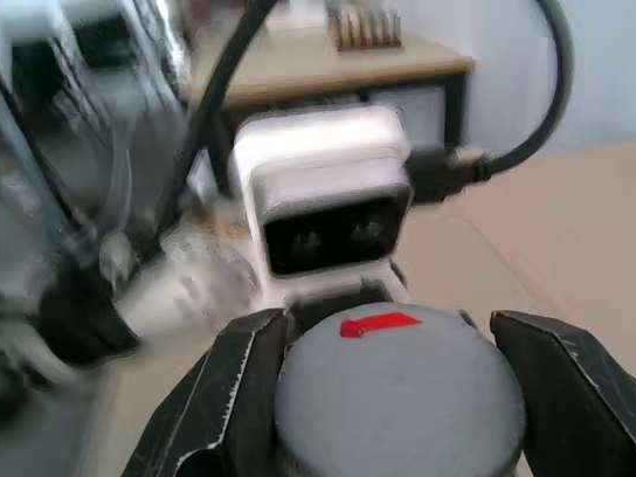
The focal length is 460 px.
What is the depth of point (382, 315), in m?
0.104
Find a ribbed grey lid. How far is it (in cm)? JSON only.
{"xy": [398, 405], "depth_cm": 8.2}
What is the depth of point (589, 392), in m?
0.066
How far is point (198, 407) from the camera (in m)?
0.064
